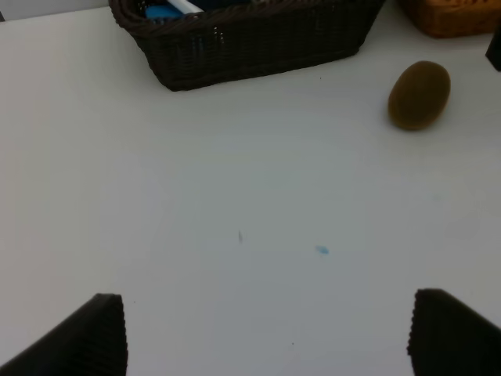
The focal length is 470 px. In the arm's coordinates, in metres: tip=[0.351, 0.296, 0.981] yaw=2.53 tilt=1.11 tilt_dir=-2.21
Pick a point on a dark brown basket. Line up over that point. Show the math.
Dark brown basket: pixel (197, 50)
Where the gripper would land: below the image
Gap right in the image ≈ -0.049 m
Gap up in the image ≈ 0.353 m
Image right, in the arm's axes = (cos(yaw), sin(yaw)) = (cos(2.53), sin(2.53)) = (-0.819, 0.574)
Image up, in the arm's axes = (-sin(yaw), cos(yaw)) = (-0.574, -0.819)
Move = gap right * image right + gap up * image up = -0.049 * (-0.819, 0.574) + 0.353 * (-0.574, -0.819) = (-0.162, -0.317) m
New position = tip + move = (0.351, 0.296) + (-0.162, -0.317) = (0.189, -0.021) m
Length of the move = sqrt((-0.162)^2 + (-0.317)^2) = 0.356 m
Lined up before the move (within 0.02 m)? 0.356 >= 0.02, so no
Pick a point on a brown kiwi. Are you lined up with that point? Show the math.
Brown kiwi: pixel (421, 90)
Where the gripper would land: below the image
Gap right in the image ≈ 0.170 m
Gap up in the image ≈ 0.316 m
Image right, in the arm's axes = (cos(yaw), sin(yaw)) = (cos(2.53), sin(2.53)) = (-0.819, 0.574)
Image up, in the arm's axes = (-sin(yaw), cos(yaw)) = (-0.574, -0.819)
Move = gap right * image right + gap up * image up = 0.170 * (-0.819, 0.574) + 0.316 * (-0.574, -0.819) = (-0.321, -0.161) m
New position = tip + move = (0.351, 0.296) + (-0.321, -0.161) = (0.030, 0.135) m
Length of the move = sqrt((-0.321)^2 + (-0.161)^2) = 0.359 m
Lined up (within 0.02 m)? 0.359 >= 0.02, so no
